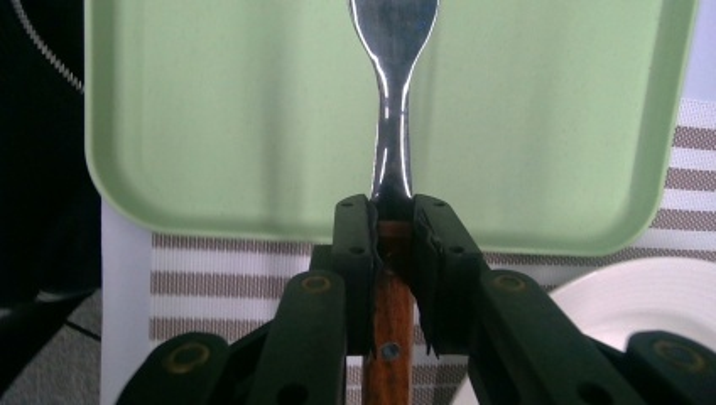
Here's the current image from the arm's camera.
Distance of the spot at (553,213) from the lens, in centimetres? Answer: about 19.1 centimetres
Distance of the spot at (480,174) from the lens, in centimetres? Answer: about 18.3 centimetres
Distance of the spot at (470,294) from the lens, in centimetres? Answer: about 7.5 centimetres
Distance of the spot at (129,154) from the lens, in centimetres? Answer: about 16.1 centimetres
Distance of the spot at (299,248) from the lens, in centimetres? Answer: about 17.7 centimetres
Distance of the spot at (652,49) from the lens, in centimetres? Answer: about 18.5 centimetres
